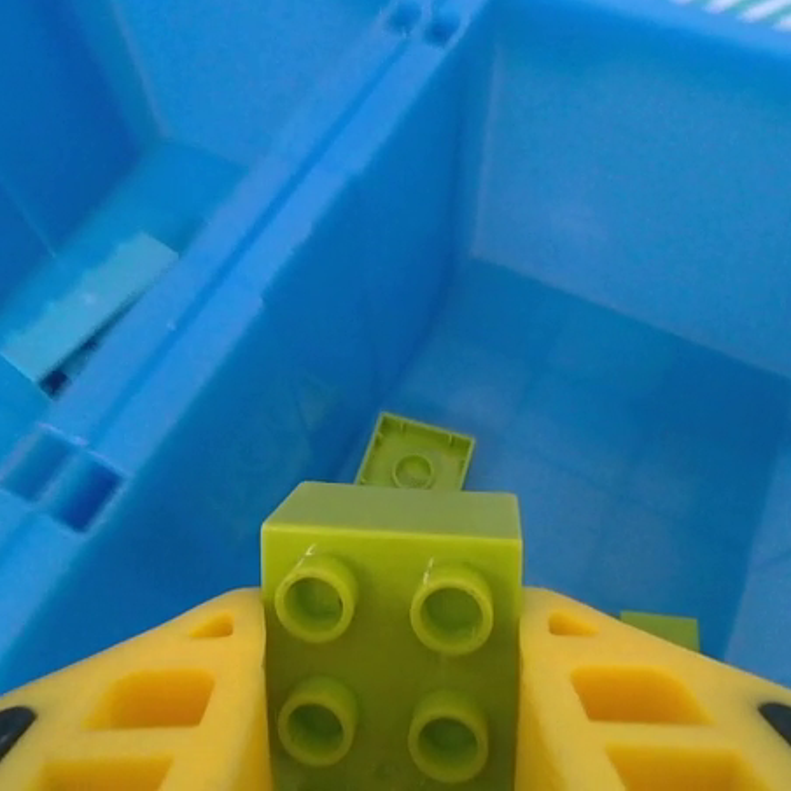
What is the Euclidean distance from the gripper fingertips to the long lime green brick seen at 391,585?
14 millimetres.
